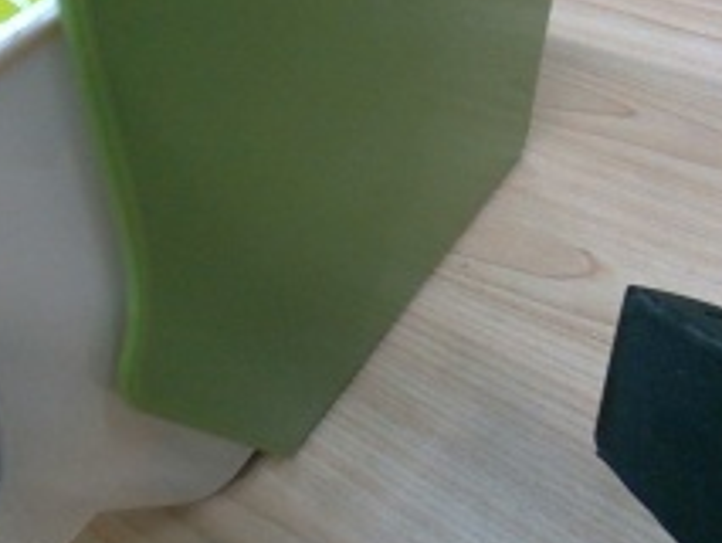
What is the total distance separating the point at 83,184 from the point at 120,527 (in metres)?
0.11

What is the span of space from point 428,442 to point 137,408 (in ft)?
0.29

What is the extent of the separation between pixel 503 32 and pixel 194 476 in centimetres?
11.5

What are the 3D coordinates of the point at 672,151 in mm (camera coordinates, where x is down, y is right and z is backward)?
(-34, 86, -227)

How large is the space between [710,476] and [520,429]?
81mm

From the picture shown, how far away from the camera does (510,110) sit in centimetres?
19.7

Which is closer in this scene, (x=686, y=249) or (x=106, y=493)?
(x=106, y=493)

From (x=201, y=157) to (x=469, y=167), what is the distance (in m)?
0.11

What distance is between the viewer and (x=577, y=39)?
0.27 m

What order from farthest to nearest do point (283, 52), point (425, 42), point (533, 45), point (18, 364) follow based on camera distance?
point (533, 45) → point (425, 42) → point (283, 52) → point (18, 364)

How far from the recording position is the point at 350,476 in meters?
0.16

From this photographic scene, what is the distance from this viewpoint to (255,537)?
0.15 meters

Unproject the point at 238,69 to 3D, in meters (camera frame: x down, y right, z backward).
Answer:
(-0.025, -0.015, -0.091)

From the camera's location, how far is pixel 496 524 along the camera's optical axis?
15.5cm

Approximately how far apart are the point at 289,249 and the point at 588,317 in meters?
0.09

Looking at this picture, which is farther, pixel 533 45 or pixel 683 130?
pixel 683 130

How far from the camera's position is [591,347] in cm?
18.3

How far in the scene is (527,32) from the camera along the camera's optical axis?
0.18 metres

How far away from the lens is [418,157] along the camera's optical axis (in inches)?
6.15

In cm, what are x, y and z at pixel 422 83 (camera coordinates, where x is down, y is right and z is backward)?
(-3.5, 1.1, -14.2)

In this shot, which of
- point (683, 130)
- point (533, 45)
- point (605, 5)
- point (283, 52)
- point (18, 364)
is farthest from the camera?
point (605, 5)

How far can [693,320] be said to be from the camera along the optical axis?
92mm

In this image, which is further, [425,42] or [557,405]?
[557,405]
